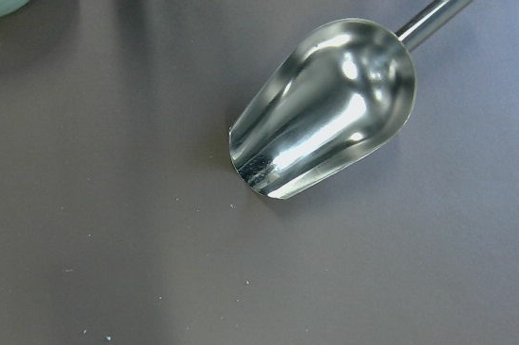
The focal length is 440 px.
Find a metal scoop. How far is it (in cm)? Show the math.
Location: (323, 107)
Endpoints: (302, 42), (399, 127)
Size in pixels = √((399 - 302)² + (127 - 42)²) = 129 px
Actual size ≈ 9.6 cm
Depth = focal length · actual size / size in pixels = 440 · 9.6 / 129 = 32.7 cm
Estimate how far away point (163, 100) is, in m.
0.35
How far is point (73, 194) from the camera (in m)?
0.35
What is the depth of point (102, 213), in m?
0.35
